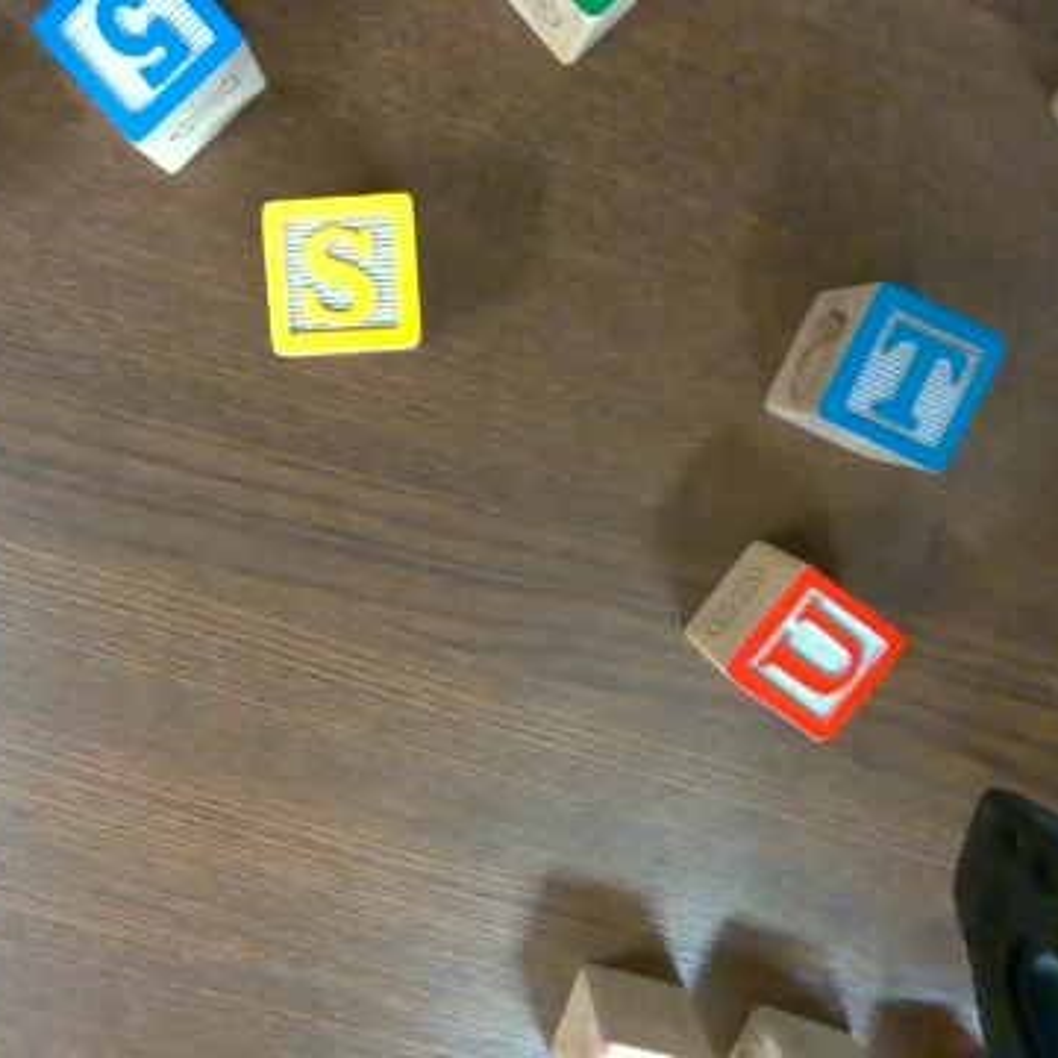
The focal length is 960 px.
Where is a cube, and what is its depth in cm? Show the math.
Position in the image: (889, 368)
Edge pixels: (800, 333), (973, 414)
Size in pixels = √((973 − 800)² + (414 − 333)²) = 191 px
Physical size ≈ 4.0 cm
Distance = focal length × physical size ÷ size in pixels = 960 × 4.0 ÷ 191 = 20.1 cm
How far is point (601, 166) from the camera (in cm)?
21.7
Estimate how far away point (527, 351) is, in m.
0.22
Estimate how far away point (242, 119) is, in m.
0.21
